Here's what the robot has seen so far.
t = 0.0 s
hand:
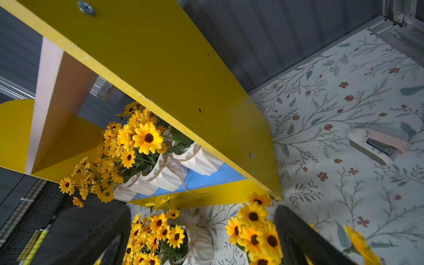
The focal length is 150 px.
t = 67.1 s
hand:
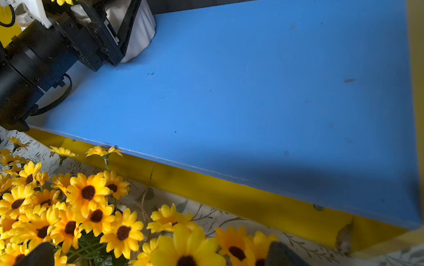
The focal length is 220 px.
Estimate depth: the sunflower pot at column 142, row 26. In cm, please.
26.4 centimeters.
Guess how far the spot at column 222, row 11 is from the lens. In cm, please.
27.4 centimeters.
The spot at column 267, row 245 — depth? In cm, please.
13.5 centimeters.
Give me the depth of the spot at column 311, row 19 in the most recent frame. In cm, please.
23.4 centimeters.
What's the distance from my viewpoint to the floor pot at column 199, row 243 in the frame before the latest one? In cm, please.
34.1 centimeters.
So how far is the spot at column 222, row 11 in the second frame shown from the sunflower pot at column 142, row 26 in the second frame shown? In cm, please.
9.8 centimeters.
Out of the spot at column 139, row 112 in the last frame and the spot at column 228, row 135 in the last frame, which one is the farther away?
The spot at column 139, row 112 in the last frame.
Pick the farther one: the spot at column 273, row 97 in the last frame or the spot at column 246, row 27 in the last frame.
The spot at column 246, row 27 in the last frame.
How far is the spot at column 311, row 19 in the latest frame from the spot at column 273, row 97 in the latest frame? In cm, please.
8.9 centimeters.
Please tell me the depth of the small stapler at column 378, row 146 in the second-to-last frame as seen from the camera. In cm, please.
24.2 centimeters.
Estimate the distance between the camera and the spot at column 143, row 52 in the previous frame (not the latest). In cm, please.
15.4 centimeters.
